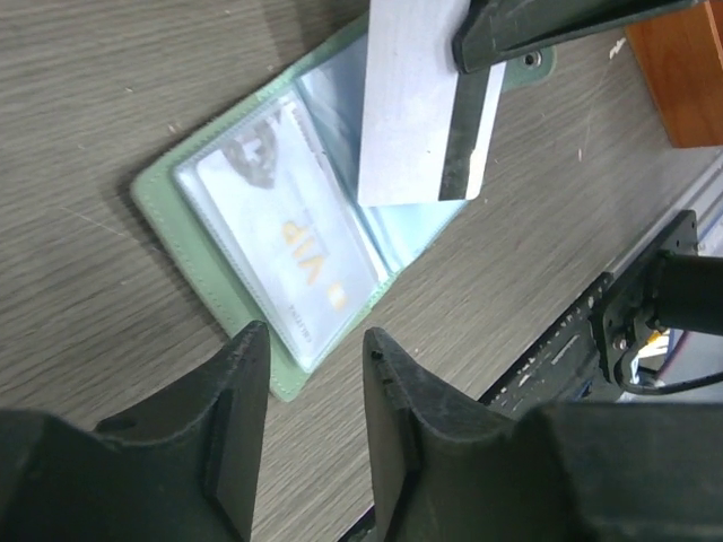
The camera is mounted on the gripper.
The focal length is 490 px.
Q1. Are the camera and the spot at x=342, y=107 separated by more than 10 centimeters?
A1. yes

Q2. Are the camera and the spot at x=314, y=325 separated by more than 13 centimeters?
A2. yes

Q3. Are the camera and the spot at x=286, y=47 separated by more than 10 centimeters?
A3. yes

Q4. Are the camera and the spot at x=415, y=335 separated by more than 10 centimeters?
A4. yes

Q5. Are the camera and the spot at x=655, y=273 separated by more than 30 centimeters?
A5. yes

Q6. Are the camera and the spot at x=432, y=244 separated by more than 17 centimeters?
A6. yes

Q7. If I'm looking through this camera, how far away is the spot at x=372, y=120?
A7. I'd say 17.7 centimeters.

